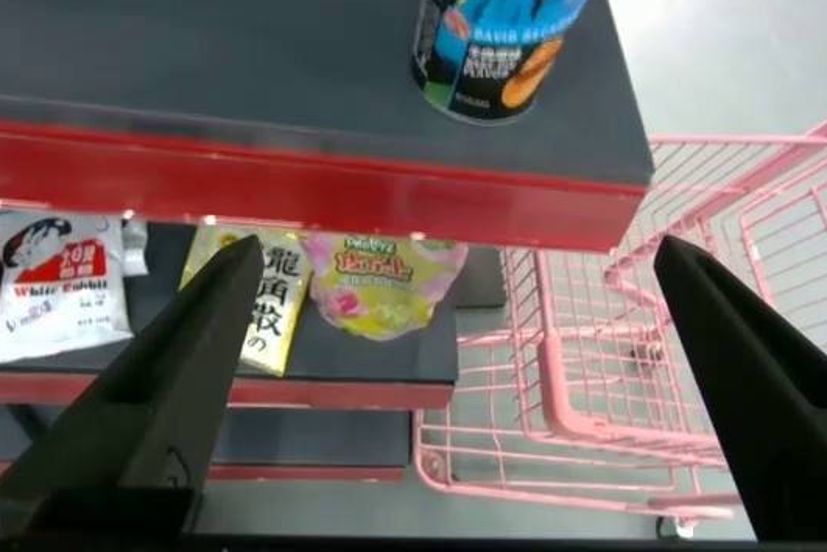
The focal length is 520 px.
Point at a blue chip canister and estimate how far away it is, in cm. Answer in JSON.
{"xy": [489, 31], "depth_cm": 20.4}
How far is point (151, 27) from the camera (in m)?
0.243
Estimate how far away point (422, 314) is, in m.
0.599
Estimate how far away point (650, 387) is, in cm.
119.3
